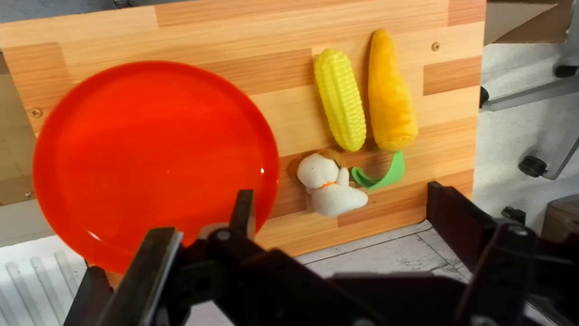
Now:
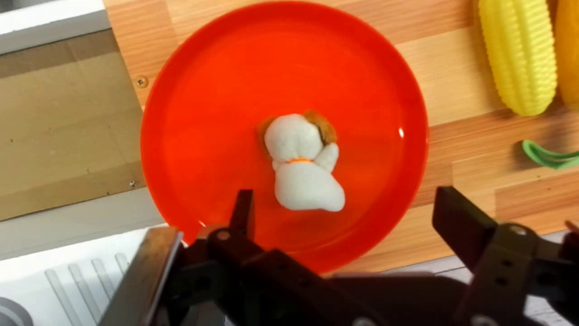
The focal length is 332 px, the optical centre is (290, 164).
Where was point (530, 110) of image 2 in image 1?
[350, 148]
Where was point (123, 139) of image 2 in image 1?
[19, 153]
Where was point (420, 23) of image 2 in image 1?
[275, 80]
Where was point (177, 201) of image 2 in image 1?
[70, 215]
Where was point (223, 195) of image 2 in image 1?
[114, 209]
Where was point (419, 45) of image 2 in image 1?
[275, 95]
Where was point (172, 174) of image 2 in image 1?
[66, 192]
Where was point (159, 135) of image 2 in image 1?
[53, 159]
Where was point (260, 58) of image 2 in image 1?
[146, 99]
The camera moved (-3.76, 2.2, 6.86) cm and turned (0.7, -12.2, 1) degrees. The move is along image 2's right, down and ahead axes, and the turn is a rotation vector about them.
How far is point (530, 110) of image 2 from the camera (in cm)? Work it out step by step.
Same point in image 1: (350, 148)
Lens distortion: small
With the camera's turn undone = (350, 148) rotated by (-0.7, 12.2, -1) degrees = (427, 149)
Shift in x = 427 - 530 = -103 px
Pixels from centre = 427 - 290 = 137 px
Depth = (focal length * move right - pixels from centre * move ahead) / shift = (332 * (-3.76) - 137 * 6.86) / (-103) = (-1248.32 - 939.82) / (-103) = -2188.14 / (-103) = 21.2 cm
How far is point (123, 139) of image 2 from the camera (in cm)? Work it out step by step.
Same point in image 1: (19, 153)
Lens distortion: small
With the camera's turn undone = (19, 153) rotated by (-0.7, 12.2, -1) degrees = (121, 162)
Shift in y = 162 - 139 = 23 px
Pixels from centre = 162 - 164 = -2 px
Depth = (focal length * move down - pixels from centre * move ahead) / shift = (332 * 2.2 - (-2) * 6.86) / 23 = (730.4 - (-13.72)) / 23 = 744.12 / 23 = 32.4 cm
